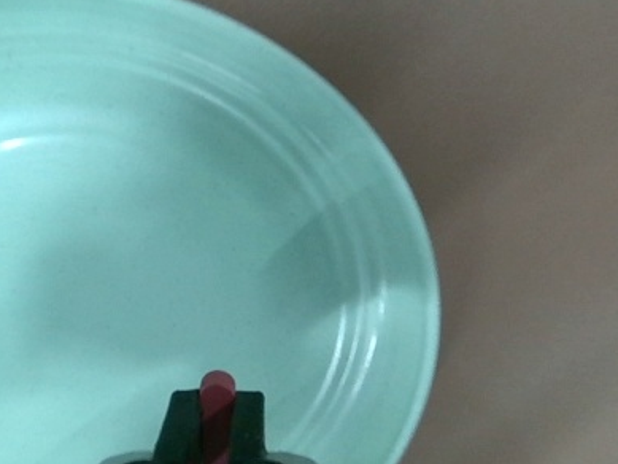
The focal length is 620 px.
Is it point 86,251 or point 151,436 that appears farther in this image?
point 151,436

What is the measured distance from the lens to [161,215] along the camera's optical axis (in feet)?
0.541

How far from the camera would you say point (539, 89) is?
183mm

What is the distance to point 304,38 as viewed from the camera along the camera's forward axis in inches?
6.33

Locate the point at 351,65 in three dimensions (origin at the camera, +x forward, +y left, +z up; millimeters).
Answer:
(167, -11, 45)

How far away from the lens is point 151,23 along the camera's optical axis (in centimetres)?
13.2

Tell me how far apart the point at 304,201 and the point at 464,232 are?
5.7cm

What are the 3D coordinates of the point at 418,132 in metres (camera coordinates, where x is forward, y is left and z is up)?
(0.179, -0.031, 0.029)

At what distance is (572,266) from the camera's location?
8.26 inches

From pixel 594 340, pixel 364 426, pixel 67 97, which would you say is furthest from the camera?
pixel 594 340

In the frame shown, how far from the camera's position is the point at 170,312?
176 millimetres

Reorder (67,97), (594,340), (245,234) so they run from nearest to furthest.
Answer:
1. (67,97)
2. (245,234)
3. (594,340)

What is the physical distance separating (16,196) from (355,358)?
0.106m

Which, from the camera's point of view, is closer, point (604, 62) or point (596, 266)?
point (604, 62)

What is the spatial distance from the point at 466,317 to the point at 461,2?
9.9 cm

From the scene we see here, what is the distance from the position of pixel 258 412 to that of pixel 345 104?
77 mm

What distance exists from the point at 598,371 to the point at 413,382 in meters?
0.086

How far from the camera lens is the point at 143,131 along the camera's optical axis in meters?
0.154

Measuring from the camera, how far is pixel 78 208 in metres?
0.159

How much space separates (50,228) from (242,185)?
5.3cm

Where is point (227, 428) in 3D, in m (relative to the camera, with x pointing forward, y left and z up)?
(0.154, 0.020, -0.048)

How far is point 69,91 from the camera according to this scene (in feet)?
0.475
